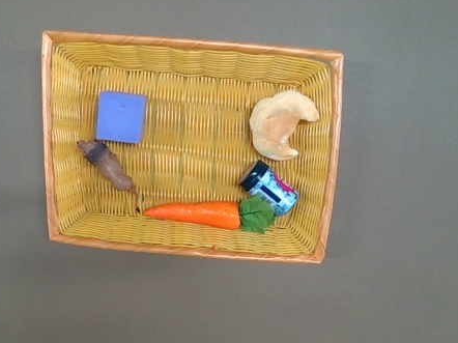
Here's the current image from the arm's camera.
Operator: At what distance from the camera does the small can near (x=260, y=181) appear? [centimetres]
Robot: 56.2 centimetres
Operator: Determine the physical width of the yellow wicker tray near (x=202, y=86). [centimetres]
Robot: 39.5 centimetres
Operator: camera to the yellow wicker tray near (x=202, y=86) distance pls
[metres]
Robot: 0.582 metres
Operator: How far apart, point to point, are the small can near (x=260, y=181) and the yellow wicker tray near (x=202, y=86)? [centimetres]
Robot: 16.3 centimetres
